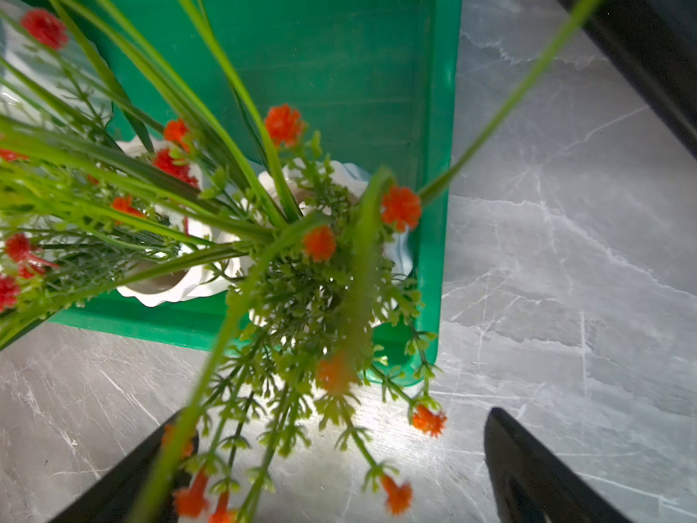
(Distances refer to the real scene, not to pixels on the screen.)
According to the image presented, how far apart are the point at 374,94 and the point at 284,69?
0.068 meters

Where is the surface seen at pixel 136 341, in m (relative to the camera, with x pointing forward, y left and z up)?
(0.276, 0.196, -0.068)

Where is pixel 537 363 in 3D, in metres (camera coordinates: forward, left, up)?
(0.200, -0.120, -0.060)

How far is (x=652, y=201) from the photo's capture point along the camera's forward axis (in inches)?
6.89

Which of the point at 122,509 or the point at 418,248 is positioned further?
the point at 418,248

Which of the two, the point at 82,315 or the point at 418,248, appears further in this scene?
the point at 82,315

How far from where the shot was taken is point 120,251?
0.125 meters

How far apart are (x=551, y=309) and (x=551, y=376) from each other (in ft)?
0.131

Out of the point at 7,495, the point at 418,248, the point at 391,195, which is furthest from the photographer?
the point at 7,495

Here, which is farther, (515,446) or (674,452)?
(674,452)

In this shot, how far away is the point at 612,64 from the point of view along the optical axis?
17.1cm

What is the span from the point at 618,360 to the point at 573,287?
4.8 centimetres

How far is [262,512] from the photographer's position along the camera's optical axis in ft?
0.871

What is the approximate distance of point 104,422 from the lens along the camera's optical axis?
0.978 ft

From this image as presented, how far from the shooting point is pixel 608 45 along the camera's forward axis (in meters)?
0.168

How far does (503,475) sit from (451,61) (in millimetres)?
145

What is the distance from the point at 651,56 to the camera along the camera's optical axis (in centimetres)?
15.6

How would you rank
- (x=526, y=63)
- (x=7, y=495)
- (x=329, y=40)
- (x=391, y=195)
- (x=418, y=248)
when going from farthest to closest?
1. (x=7, y=495)
2. (x=329, y=40)
3. (x=526, y=63)
4. (x=418, y=248)
5. (x=391, y=195)

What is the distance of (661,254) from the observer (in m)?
0.177

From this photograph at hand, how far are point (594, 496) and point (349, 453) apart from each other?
20.2 centimetres

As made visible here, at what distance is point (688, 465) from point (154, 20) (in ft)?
1.495

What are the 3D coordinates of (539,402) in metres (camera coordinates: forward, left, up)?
(0.203, -0.123, -0.084)

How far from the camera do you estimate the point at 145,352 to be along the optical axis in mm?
275
